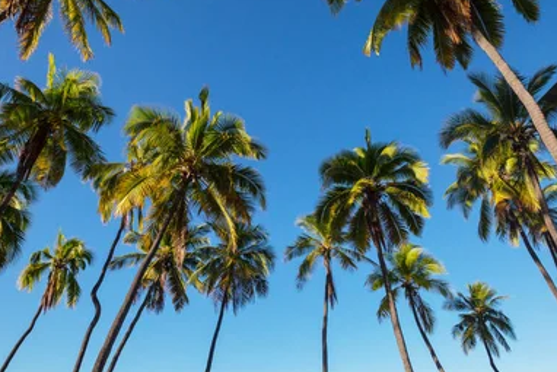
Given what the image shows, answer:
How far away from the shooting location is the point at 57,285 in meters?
24.4

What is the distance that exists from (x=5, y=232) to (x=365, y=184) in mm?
15763

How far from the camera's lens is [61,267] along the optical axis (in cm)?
2478

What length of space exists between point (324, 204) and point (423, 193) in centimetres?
419

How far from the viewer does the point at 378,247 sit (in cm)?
1730

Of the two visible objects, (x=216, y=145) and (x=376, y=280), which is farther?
(x=376, y=280)

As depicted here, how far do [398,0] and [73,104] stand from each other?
38.6ft

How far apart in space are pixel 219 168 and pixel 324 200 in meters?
5.28

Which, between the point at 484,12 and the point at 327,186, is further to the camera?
the point at 327,186

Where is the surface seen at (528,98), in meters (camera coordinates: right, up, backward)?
(5.51, 1.91, -8.95)

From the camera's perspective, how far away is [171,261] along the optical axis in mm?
23066

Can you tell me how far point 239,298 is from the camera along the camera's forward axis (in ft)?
79.4

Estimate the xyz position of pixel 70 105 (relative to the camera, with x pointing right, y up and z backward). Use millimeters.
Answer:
(-7450, 2864, -15841)

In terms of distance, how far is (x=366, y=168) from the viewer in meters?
17.9

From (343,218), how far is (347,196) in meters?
1.15

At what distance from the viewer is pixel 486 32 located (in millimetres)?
11464

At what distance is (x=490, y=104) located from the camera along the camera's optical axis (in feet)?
49.5

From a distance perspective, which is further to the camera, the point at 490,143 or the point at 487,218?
the point at 487,218

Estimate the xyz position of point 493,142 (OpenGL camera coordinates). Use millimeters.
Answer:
(7394, 1485, -13994)

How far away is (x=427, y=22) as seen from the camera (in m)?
12.9

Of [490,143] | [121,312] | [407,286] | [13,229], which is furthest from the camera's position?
[407,286]

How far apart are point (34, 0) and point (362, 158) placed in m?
12.5

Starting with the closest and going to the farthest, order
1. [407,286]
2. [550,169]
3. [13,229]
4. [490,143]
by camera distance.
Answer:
[490,143] → [550,169] → [13,229] → [407,286]
